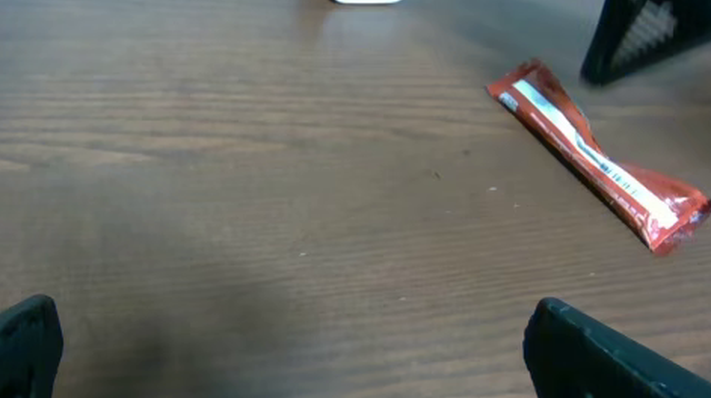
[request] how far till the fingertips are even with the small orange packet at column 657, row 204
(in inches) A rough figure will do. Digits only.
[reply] 8
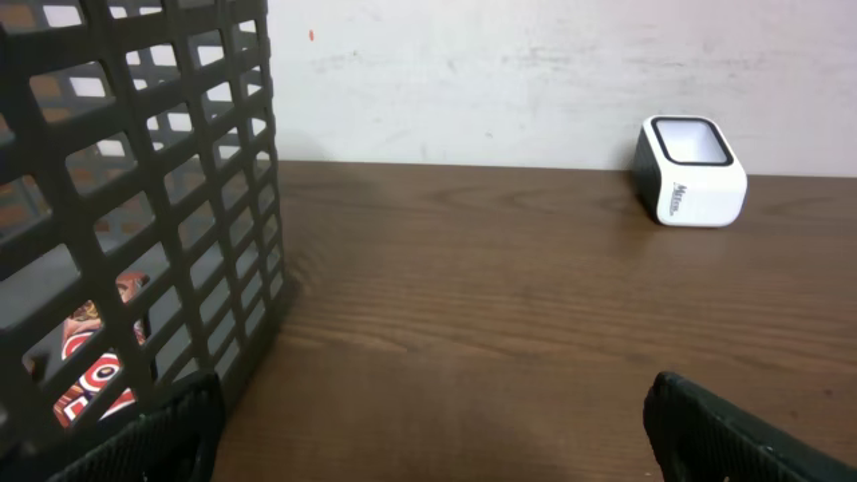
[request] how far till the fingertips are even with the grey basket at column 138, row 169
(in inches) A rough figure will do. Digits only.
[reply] 3
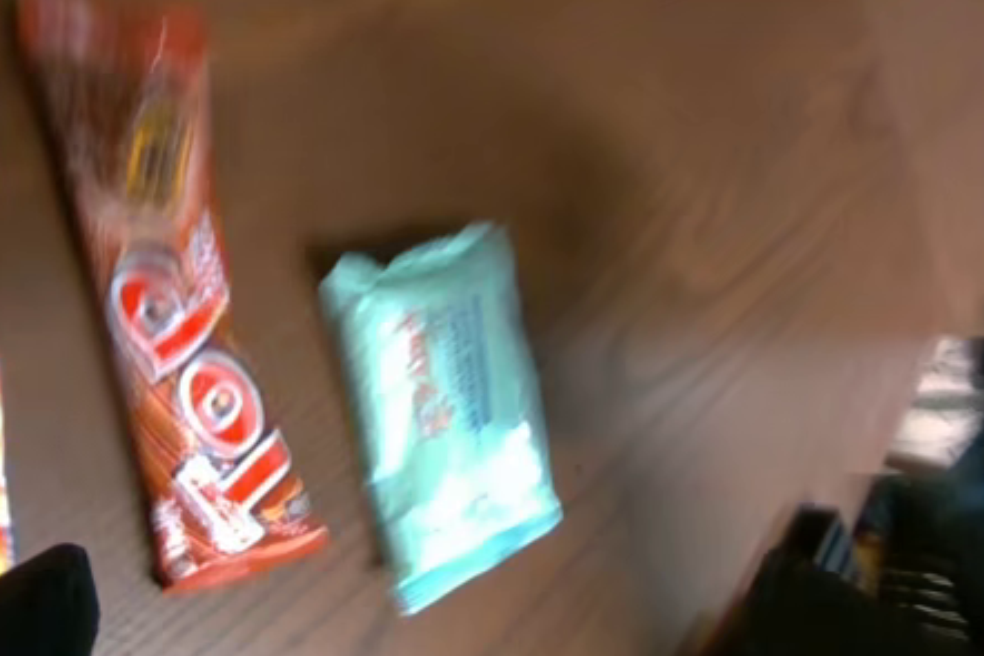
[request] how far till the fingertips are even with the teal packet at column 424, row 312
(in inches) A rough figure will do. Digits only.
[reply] 6
